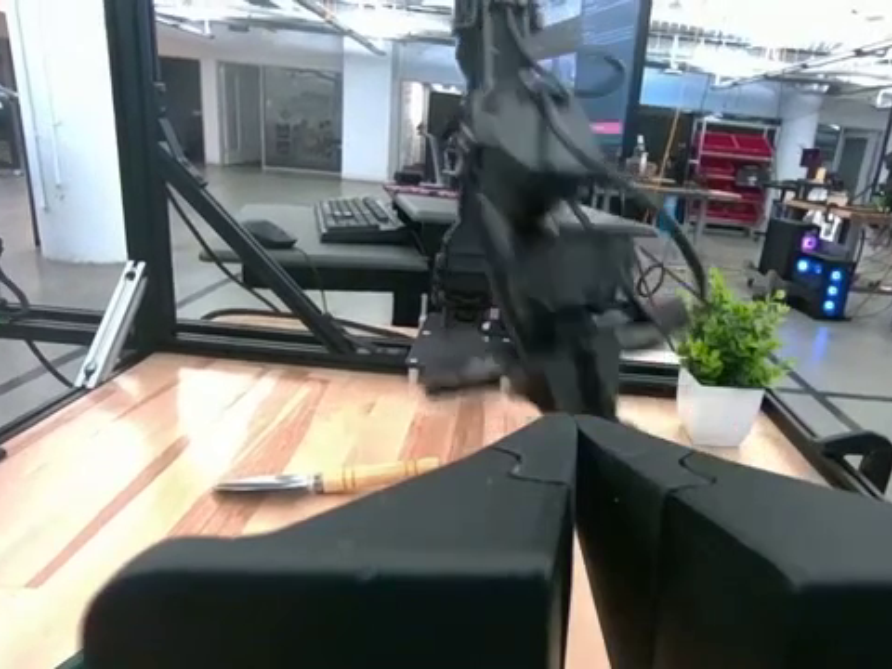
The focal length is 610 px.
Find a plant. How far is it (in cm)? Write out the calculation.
Position in the image: (731, 342)
Edge pixels: (727, 385), (748, 299)
Apparent size = sqrt((748 - 727)**2 + (385 - 299)**2) = 89 px
True size ~ 8.6 cm
Depth = focal length * true size / apparent size = 610 * 8.6 / 89 = 58.9 cm
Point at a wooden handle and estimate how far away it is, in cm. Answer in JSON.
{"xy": [348, 480], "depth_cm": 47.3}
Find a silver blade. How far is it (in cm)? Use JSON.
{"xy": [281, 482], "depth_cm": 46.2}
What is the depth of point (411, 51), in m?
4.412
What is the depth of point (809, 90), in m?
4.735
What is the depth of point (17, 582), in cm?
35.5
